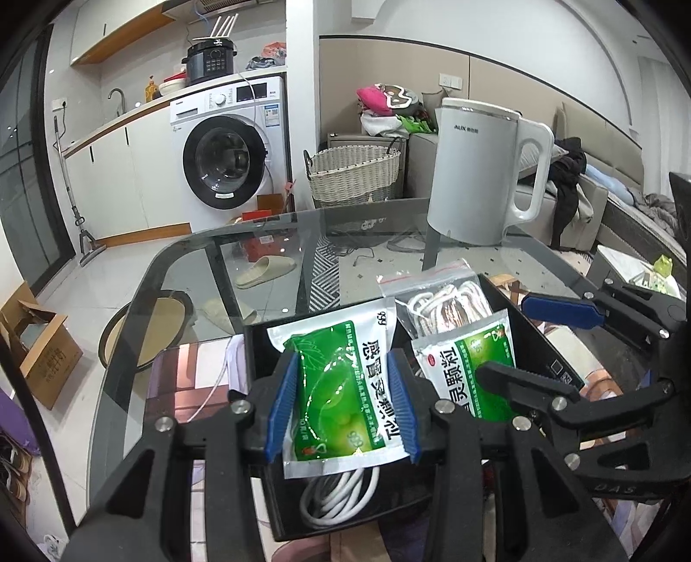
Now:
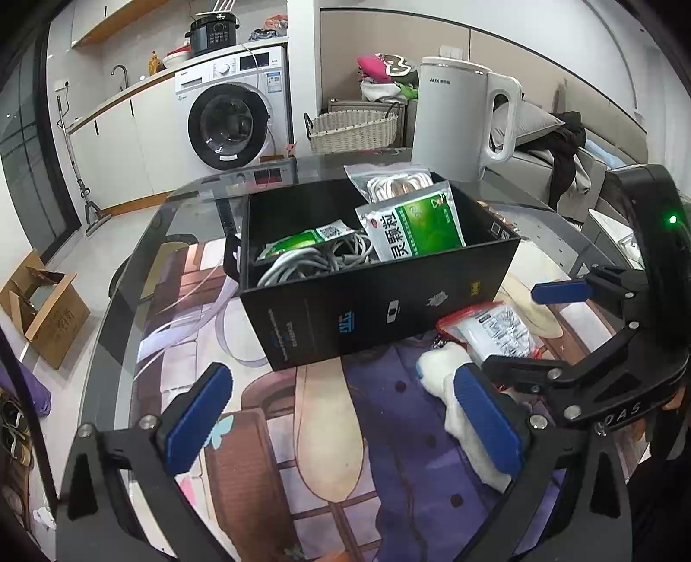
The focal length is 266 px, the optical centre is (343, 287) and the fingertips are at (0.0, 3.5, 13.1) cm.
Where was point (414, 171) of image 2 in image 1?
[460, 281]
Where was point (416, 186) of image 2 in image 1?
[469, 308]
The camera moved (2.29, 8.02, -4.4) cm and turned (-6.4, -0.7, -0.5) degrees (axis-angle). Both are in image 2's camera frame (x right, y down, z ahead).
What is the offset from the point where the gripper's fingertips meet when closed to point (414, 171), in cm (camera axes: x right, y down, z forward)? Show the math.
Match in image 1: (460, 281)
Lens distortion: too large to triangulate
Estimated depth ≈ 21.9 cm
Right of the camera ≈ 6.4 cm
Down from the camera ≈ -10.5 cm
Offset = (right, down, depth) − fingertips = (6.4, -10.5, 21.9) − (0.0, 3.5, 13.1) = (6.4, -14.0, 8.8) cm
Between the fingers? no
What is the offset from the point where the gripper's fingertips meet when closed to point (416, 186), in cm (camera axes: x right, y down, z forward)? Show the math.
Match in image 1: (469, 308)
Lens distortion: too large to triangulate
Estimated depth ≈ 20.5 cm
Right of the camera ≈ 6.1 cm
Down from the camera ≈ -8.4 cm
Offset = (right, down, depth) − fingertips = (6.1, -8.4, 20.5) − (0.0, 3.5, 13.1) = (6.1, -11.9, 7.4) cm
Between the fingers? no
